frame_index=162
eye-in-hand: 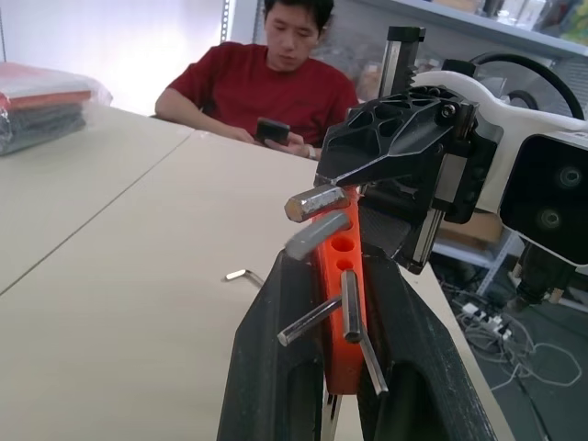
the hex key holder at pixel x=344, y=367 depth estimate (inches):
2.6
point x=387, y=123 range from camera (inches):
4.0
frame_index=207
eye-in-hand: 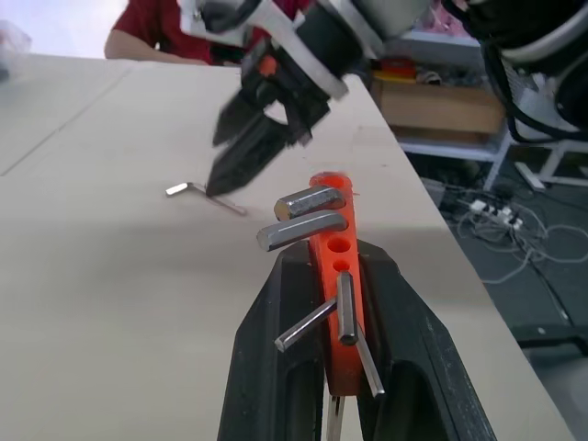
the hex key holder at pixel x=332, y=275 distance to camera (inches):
2.8
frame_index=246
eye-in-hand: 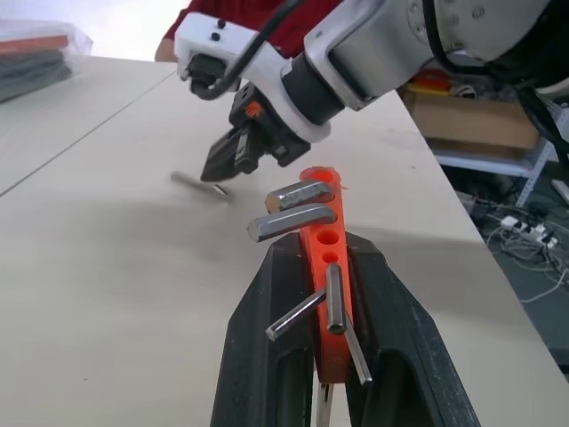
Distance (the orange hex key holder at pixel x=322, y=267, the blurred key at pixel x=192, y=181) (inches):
9.9
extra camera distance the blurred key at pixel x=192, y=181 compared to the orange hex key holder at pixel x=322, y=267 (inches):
9.2
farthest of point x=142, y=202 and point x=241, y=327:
point x=142, y=202
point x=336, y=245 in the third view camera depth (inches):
3.0
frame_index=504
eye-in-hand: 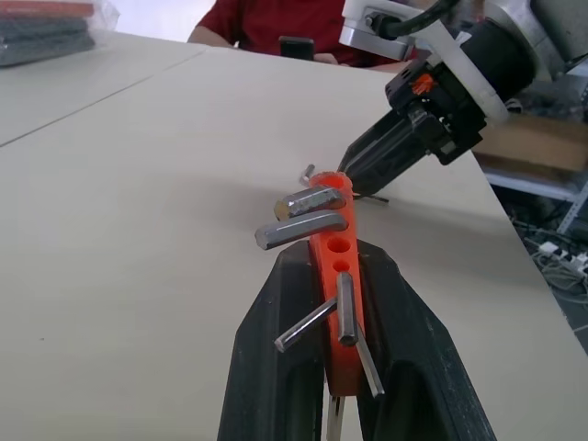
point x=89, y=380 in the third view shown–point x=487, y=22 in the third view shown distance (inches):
10.1
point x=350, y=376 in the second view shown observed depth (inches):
2.6
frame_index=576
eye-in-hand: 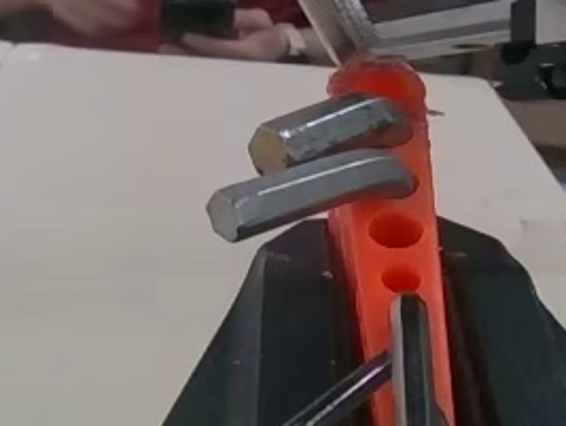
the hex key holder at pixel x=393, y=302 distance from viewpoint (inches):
2.7
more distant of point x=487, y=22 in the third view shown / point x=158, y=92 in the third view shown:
point x=158, y=92 in the third view shown
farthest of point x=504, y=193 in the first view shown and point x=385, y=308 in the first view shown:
point x=504, y=193 in the first view shown
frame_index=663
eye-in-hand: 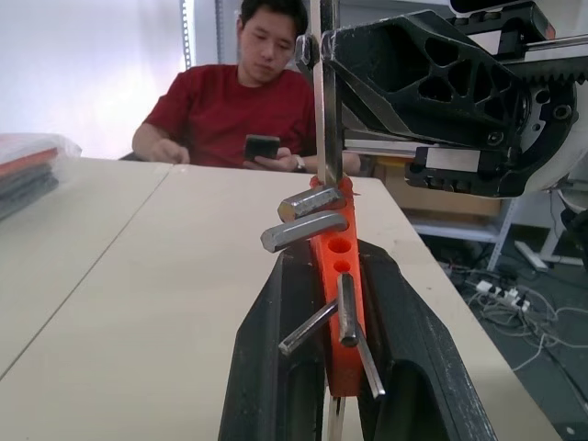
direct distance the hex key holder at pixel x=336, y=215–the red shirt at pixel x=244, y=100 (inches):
38.0
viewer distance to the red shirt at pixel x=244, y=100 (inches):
38.4
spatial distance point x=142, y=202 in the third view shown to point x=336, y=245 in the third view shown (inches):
9.2
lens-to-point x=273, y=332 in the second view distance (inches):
2.4
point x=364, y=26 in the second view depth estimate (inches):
8.0
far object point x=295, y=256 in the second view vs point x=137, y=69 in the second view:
point x=137, y=69 in the second view
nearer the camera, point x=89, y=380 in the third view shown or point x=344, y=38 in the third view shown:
point x=89, y=380 in the third view shown
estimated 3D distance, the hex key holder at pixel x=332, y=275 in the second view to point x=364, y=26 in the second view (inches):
7.2
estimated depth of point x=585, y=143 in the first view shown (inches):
4.9
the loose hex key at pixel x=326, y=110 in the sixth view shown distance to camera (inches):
3.0
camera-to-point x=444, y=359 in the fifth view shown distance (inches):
2.6
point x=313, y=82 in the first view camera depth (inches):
40.5
